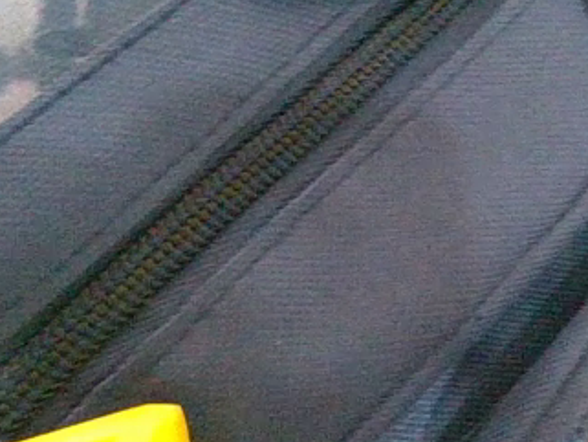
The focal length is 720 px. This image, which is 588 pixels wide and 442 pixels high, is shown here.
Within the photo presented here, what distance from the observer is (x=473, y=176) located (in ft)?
0.36

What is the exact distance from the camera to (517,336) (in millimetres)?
117

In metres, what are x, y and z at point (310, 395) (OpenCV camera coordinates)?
(0.003, 0.025, 0.102)

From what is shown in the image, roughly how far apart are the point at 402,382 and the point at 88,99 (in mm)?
59

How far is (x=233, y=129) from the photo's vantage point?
0.333 feet

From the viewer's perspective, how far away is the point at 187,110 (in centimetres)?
10.0

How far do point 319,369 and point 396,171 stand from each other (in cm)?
3.1

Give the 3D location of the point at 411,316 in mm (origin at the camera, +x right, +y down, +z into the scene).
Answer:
(18, 14, 106)

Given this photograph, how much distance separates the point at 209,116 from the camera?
0.10 meters

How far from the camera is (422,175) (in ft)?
0.35

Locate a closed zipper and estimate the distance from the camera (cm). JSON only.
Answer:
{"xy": [224, 219], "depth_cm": 10.1}

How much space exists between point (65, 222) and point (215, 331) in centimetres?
2.4

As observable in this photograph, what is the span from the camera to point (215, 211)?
10.1 centimetres

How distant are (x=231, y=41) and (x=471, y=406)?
6.8cm

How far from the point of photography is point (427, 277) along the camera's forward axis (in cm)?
10.7
